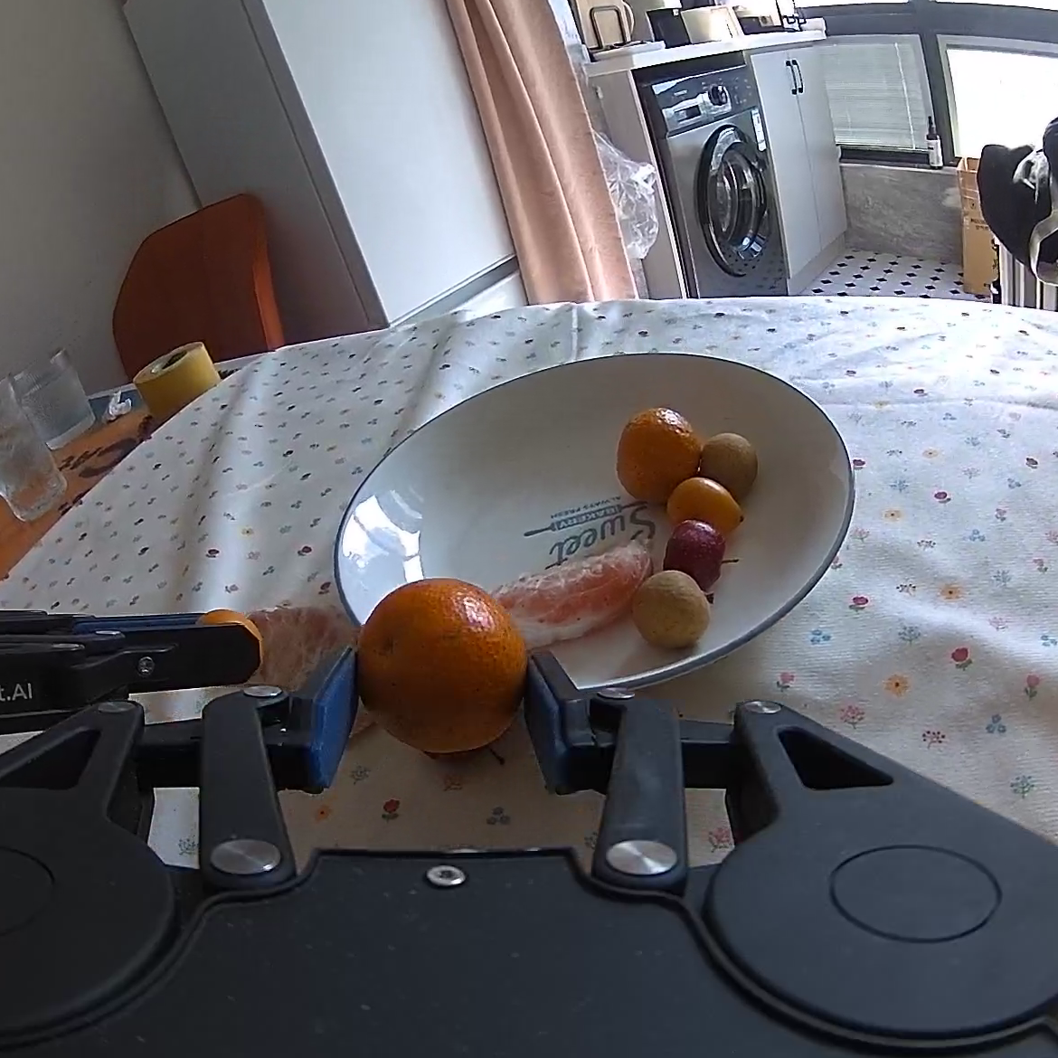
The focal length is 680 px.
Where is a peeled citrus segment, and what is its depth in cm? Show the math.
Position in the image: (575, 593)
Edges: (567, 563), (590, 632)
Apparent size = sqrt((590 - 567)^2 + (632 - 563)^2) = 73 px
Real size: about 2.5 cm
Distance from the camera = focal length * real size / apparent size = 680 * 2.5 / 73 = 23.3 cm
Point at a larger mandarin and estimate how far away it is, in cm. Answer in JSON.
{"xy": [441, 664], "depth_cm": 12.4}
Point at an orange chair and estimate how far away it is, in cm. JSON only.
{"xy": [200, 284], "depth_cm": 118.1}
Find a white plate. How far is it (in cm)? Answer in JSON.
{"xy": [516, 410], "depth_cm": 33.7}
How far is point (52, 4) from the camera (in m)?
0.96
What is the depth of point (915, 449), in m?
0.26
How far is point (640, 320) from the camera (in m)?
0.45
